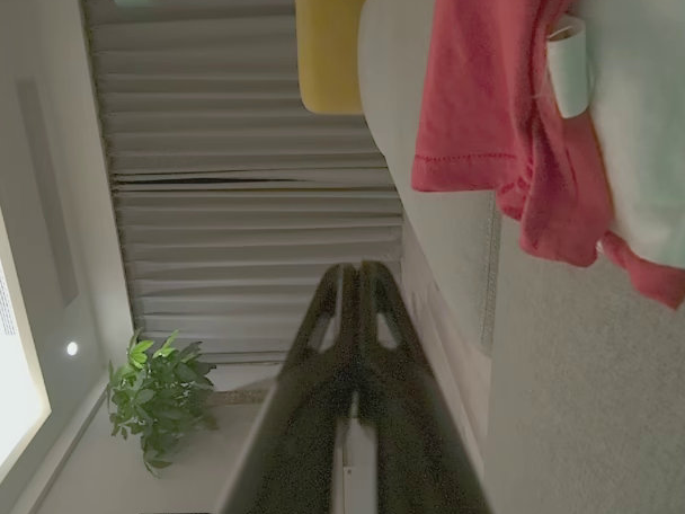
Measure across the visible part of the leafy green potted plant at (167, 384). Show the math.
Actual span ≈ 71.5 cm
Edges: (112, 433), (198, 359)
Span in the image = √((198 − 112)² + (433 − 359)²) = 113 px
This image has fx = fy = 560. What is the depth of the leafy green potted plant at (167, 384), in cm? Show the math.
Depth = focal length × actual span ÷ span in the image = 560 × 71.5 ÷ 113 = 354.3 cm
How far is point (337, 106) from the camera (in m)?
2.855
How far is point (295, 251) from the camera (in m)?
4.010
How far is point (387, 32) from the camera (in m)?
1.288
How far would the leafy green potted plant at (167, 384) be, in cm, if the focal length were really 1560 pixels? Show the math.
Depth = focal length × actual span ÷ span in the image = 1560 × 71.5 ÷ 113 = 987.1 cm
